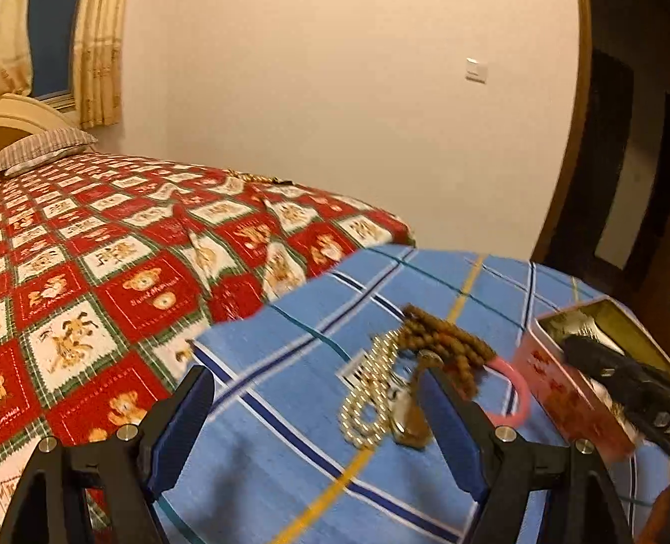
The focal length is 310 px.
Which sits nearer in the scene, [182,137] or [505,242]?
[505,242]

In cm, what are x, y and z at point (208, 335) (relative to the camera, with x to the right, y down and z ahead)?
(-8.4, 4.2, 18.9)

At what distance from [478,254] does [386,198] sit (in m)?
1.080

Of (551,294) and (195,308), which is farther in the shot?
(551,294)

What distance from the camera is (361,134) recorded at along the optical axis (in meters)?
1.336

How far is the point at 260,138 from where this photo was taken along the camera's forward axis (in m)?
1.574

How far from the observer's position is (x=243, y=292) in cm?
28.2

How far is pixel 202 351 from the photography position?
0.181m

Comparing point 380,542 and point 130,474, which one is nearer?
point 130,474

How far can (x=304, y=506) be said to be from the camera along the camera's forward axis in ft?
0.383

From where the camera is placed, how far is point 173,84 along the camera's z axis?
1647 mm

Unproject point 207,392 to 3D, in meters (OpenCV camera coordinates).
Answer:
(-0.047, 0.044, 0.100)

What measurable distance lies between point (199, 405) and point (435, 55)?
56.49 inches

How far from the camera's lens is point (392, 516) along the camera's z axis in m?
0.117

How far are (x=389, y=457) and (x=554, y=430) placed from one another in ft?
0.480

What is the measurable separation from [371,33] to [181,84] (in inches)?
52.38

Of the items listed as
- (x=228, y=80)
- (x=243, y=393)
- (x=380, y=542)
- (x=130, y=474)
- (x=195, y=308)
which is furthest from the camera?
(x=228, y=80)

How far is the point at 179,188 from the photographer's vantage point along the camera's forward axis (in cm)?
55.3

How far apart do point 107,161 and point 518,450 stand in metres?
1.264

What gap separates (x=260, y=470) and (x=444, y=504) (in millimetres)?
103

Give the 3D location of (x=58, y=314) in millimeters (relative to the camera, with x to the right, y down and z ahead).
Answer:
(-249, 35, 193)

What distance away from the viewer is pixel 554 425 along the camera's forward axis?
0.178 metres

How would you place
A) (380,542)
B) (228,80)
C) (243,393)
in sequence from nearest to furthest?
(380,542)
(243,393)
(228,80)
